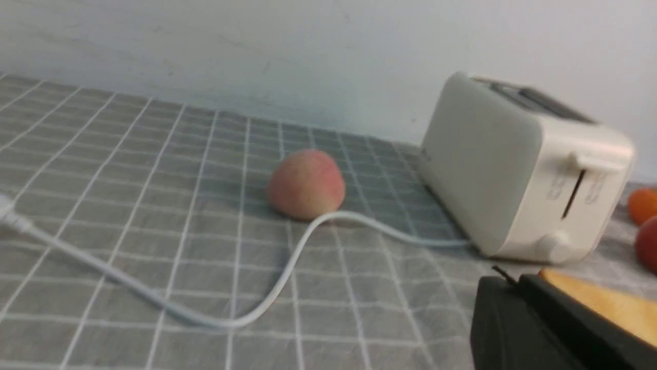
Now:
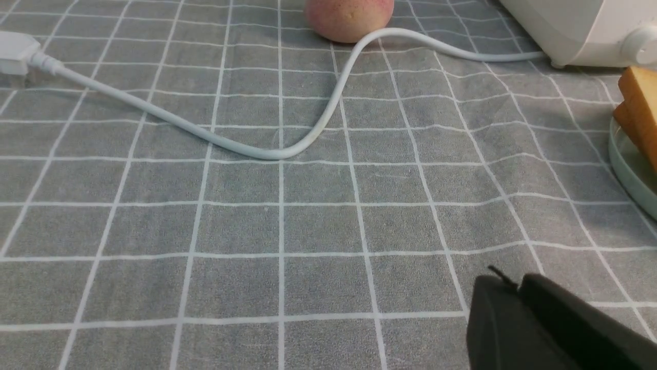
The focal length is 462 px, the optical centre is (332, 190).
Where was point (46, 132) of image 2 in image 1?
[3, 287]
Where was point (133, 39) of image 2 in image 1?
[104, 200]
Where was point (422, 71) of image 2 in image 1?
[367, 250]
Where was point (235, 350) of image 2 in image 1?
out of view
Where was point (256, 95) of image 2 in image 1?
[214, 262]
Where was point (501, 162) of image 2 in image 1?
[437, 344]
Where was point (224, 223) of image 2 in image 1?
out of view
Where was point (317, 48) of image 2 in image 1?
[275, 222]
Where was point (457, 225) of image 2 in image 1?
out of view
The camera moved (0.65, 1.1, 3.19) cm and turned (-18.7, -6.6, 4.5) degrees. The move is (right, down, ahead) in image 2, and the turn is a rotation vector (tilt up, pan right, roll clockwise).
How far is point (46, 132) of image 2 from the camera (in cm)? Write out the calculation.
Same point in image 1: (3, 287)
Lens distortion: small
Corrected for the turn = (3, 287) rotated by (18.7, 6.6, -4.5) degrees = (85, 154)
Shift in x = 85 − 46 = 39 px
Pixels from centre = 85 − 332 = -247 px
Depth = (focal length × move right − pixels from centre × move ahead) ÷ shift = (462 × 0.65 − (-247) × 3.19) ÷ 39 = (300.3 − (-787.93)) ÷ 39 = 1088.23 ÷ 39 = 27.9 cm
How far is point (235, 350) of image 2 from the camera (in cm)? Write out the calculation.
Same point in image 1: out of view, so can't triangulate
Depth ≈ 20.7 cm
